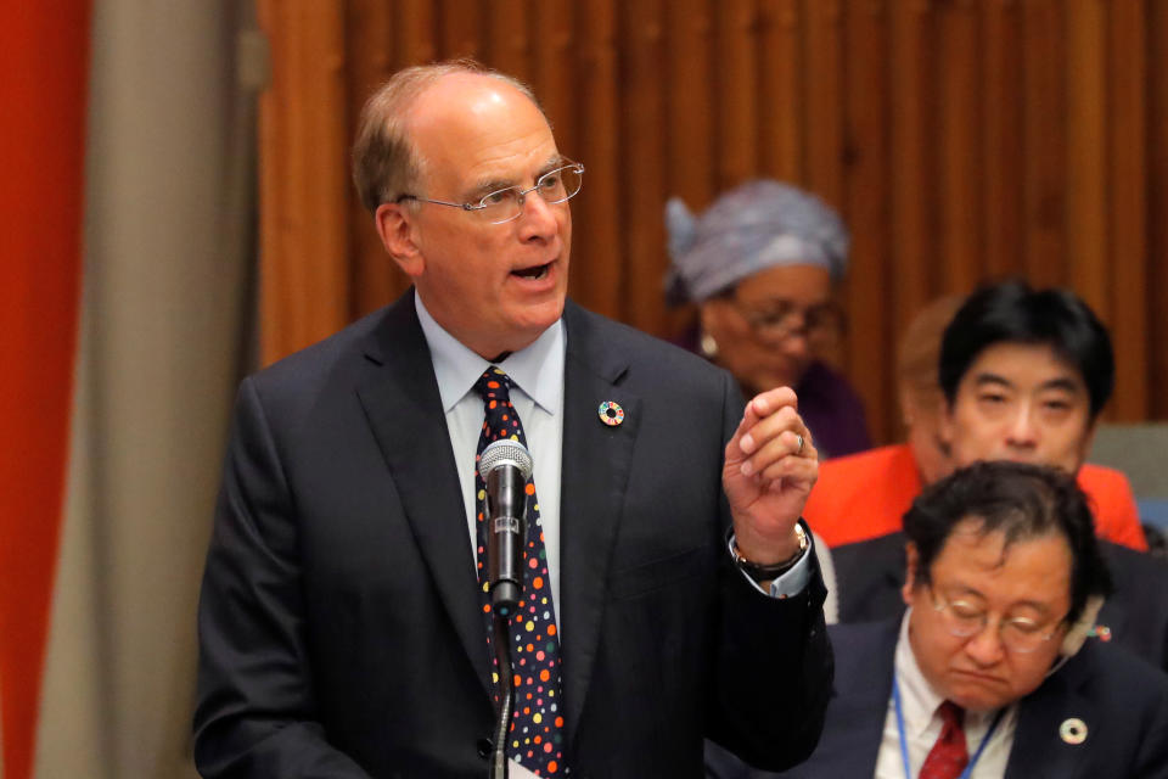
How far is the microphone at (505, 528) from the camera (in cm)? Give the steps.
Edges: (505, 439), (505, 616)
Physical size parallel to the image plane ≈ 13.9 cm
Size in pixels = 616 - 439 = 177 px
Focal length ≈ 10100 px
Distance = focal length × physical size / size in pixels = 10100 × 13.9 / 177 = 793.2 cm
